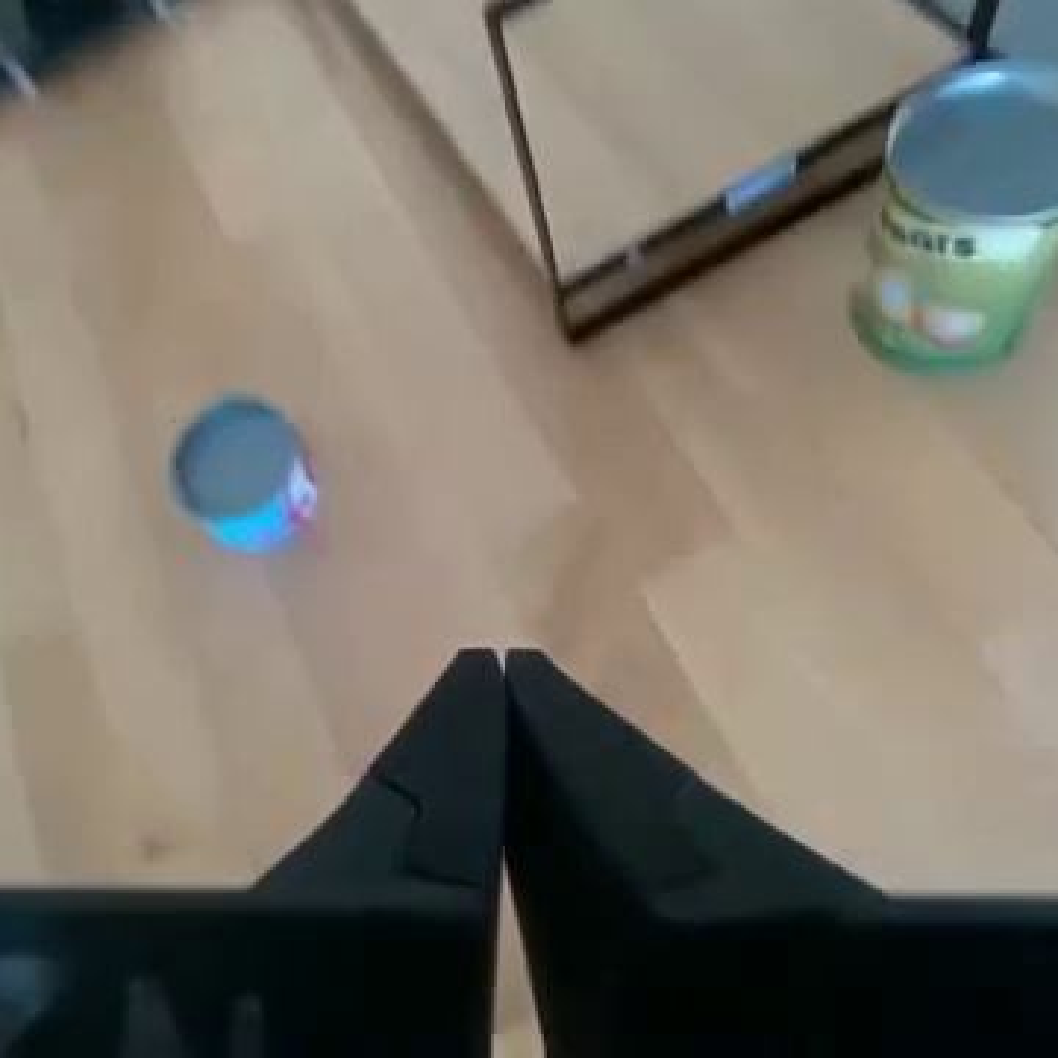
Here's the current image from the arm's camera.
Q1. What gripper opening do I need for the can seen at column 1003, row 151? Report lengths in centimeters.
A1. 6.7 cm

